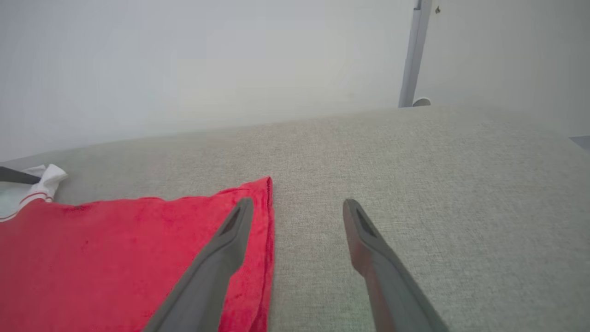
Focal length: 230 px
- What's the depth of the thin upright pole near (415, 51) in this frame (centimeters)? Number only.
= 46.7
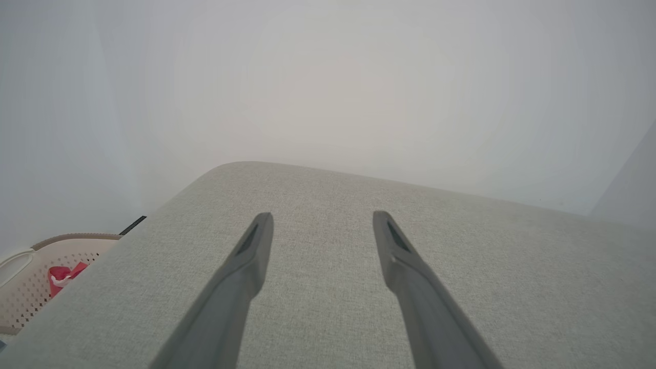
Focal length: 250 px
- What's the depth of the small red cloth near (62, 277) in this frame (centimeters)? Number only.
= 49.6
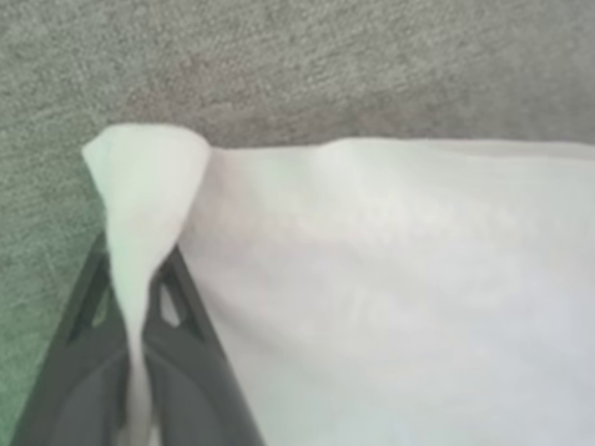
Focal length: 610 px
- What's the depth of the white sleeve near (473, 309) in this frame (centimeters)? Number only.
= 11.1
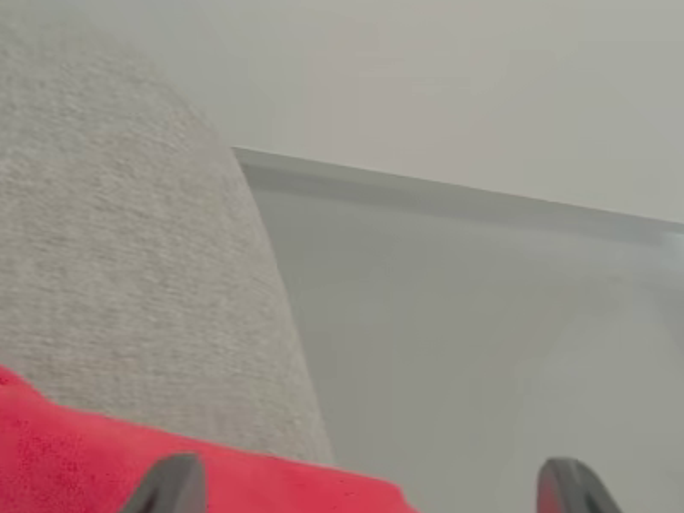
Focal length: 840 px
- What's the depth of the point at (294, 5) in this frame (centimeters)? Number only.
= 66.5
